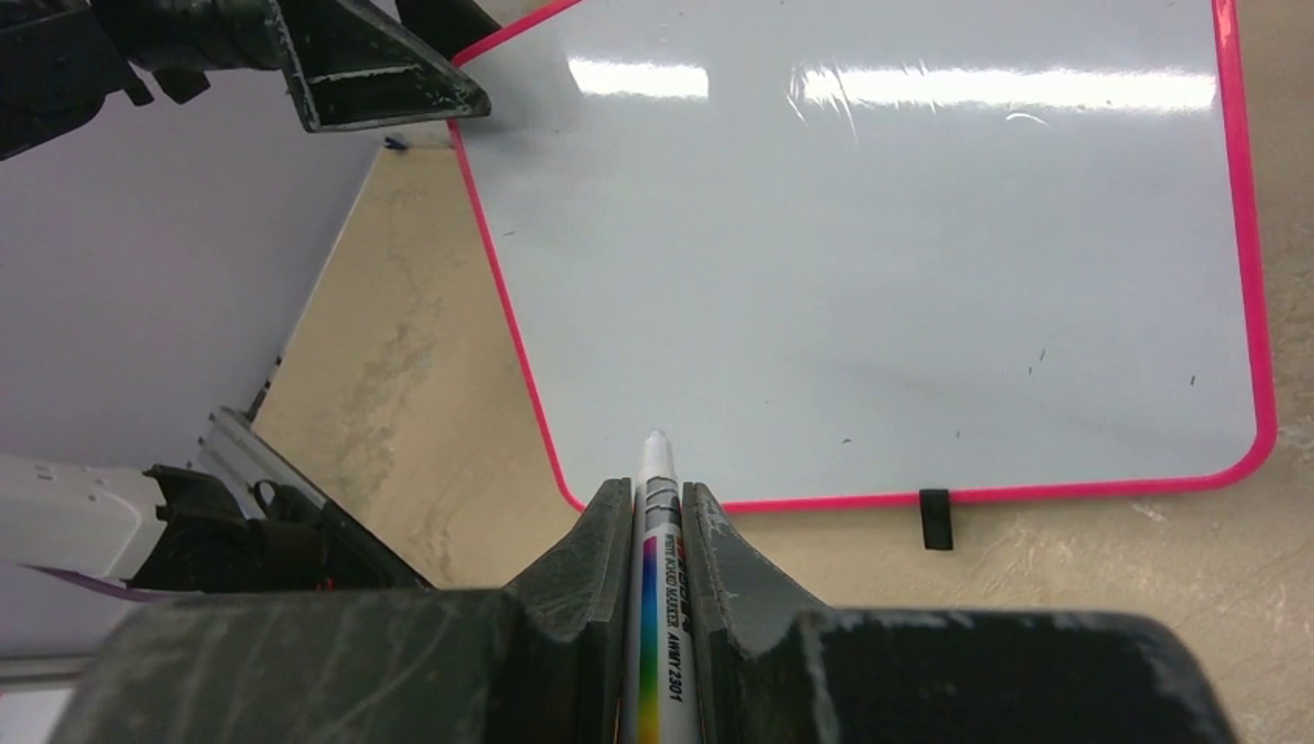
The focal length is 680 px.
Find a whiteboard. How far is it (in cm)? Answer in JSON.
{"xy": [884, 262], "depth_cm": 30.2}
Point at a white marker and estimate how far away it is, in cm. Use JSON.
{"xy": [659, 613], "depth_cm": 9.9}
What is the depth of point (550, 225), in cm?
37.0
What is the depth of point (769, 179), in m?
0.313
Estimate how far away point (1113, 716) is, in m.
0.030
